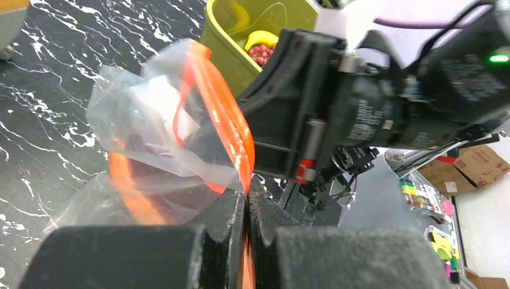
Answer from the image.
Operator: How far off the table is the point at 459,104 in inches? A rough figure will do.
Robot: 14 in
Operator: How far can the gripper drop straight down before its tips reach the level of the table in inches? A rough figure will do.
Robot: 11 in
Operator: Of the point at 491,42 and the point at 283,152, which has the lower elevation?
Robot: The point at 283,152
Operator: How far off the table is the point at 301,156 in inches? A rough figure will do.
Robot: 11 in
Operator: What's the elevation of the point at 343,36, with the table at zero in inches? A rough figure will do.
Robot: 13 in
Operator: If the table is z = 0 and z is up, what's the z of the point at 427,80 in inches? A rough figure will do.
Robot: 14 in
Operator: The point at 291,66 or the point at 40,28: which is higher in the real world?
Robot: The point at 291,66
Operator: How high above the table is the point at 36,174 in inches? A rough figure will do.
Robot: 0 in
